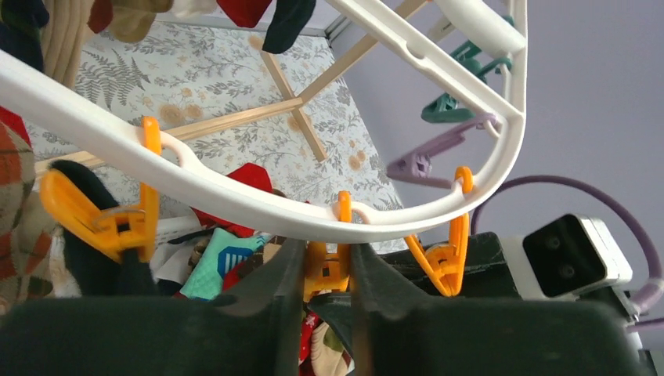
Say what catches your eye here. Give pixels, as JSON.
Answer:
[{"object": "hanger", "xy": [235, 200]}, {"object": "orange clip", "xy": [325, 278]}]

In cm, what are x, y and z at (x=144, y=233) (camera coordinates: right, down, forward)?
(-6.3, 1.4, 11.1)

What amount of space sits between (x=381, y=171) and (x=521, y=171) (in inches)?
13.07

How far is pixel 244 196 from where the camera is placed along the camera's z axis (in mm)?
94

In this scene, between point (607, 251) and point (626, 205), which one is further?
point (626, 205)

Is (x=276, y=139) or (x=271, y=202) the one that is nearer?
(x=271, y=202)

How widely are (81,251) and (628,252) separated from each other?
0.88 m

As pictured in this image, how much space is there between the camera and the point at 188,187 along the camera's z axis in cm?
8.9

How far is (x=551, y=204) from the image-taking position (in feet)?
2.42

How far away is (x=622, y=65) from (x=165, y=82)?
0.81 meters

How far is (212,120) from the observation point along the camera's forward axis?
58.1cm

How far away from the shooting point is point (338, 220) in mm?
111

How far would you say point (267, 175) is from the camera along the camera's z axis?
464 millimetres

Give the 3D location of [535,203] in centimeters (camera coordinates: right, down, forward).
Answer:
(45.9, 2.7, 76.0)

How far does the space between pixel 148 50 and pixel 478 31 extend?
56.4cm

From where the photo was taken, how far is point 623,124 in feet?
2.03

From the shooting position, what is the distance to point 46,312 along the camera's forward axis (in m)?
0.03

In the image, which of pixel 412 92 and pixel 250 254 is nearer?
pixel 250 254
